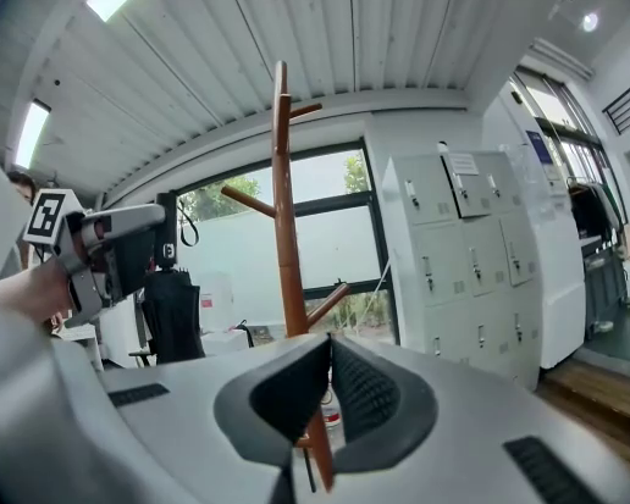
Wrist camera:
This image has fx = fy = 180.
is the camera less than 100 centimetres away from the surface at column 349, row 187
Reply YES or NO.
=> NO
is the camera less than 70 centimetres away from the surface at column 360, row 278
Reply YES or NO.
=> NO
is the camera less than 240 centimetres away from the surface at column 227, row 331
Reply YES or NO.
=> YES
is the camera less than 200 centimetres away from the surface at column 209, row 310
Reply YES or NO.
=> YES
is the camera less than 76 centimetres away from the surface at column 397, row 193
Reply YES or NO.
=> NO
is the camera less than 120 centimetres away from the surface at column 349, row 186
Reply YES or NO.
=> NO
